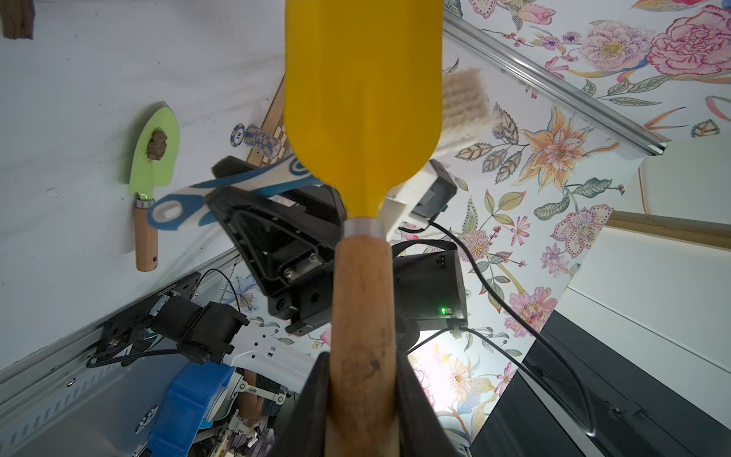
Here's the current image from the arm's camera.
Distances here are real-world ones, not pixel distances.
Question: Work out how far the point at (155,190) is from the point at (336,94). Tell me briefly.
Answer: 13.6 inches or so.

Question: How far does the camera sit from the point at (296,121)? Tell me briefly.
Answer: Approximately 3.8 inches.

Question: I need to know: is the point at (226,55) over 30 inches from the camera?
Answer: no

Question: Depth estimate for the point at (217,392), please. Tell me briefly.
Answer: That's 27.9 inches.

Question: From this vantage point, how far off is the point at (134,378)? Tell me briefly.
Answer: That's 19.3 inches.

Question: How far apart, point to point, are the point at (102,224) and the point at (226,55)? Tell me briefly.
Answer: Approximately 9.6 inches.

